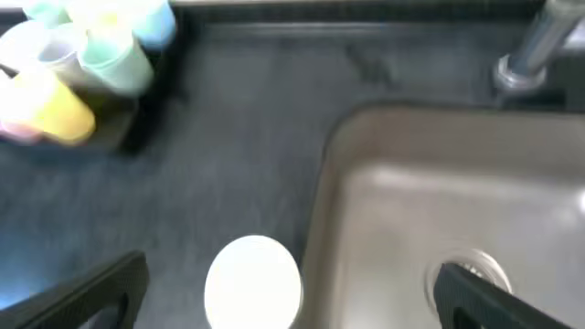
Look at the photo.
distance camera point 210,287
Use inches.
I'd estimate 8.9in.

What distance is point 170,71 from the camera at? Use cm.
Estimated at 44.3cm.

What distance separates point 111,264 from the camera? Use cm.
8.4cm or so.

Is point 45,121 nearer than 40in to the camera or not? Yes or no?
yes

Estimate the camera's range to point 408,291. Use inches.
Estimated at 14.2in.

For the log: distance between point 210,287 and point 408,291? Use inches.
9.9in or so.

